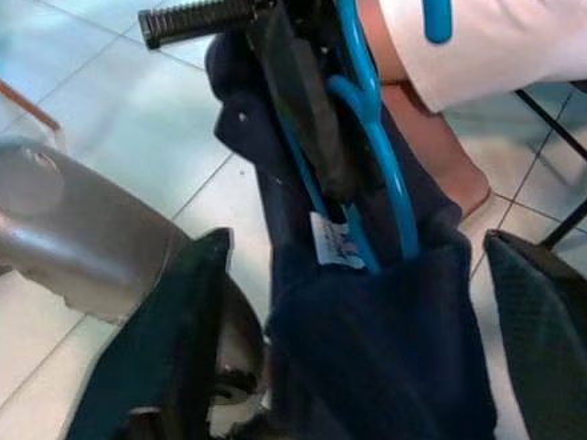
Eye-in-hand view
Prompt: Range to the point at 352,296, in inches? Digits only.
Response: 5.6

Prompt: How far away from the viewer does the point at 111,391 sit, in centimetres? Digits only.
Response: 7.4

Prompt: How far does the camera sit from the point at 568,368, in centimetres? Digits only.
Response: 7.8

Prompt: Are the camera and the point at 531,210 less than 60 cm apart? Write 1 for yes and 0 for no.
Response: 0

